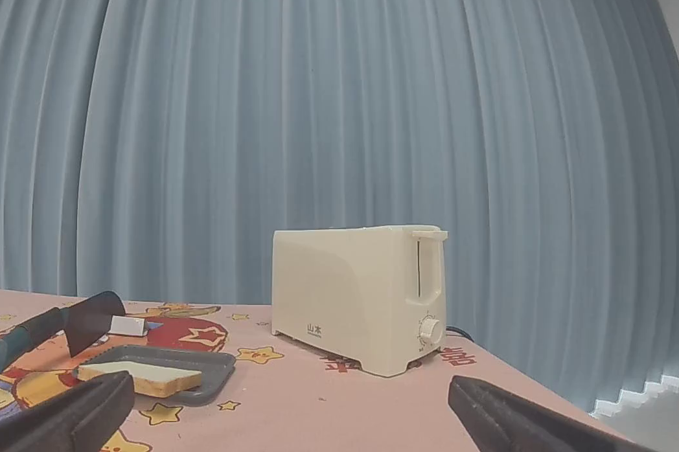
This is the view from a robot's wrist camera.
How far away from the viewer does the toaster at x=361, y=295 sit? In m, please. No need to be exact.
0.36
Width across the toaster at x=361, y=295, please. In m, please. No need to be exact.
0.15
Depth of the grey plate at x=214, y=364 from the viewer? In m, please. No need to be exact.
0.36
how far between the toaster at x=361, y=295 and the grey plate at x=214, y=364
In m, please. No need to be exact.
0.18
